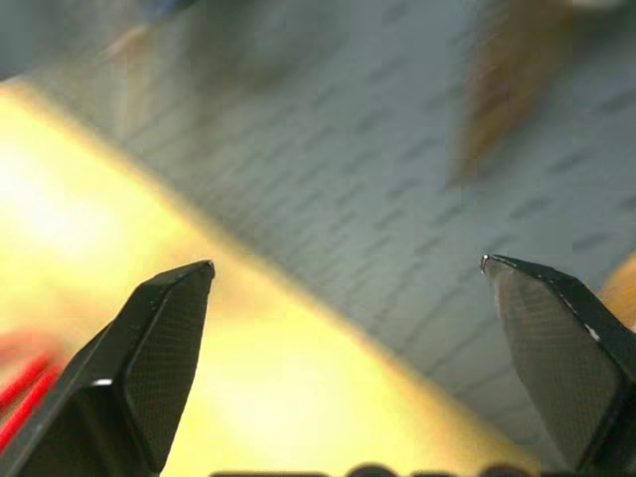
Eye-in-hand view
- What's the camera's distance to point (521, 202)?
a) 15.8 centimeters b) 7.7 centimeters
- a
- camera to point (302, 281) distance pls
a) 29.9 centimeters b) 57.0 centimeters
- a
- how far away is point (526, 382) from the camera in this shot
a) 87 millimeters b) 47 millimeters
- a
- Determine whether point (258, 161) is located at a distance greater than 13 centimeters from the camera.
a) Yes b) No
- a
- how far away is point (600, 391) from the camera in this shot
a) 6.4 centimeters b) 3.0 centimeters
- a
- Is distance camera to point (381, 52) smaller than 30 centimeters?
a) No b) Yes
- b
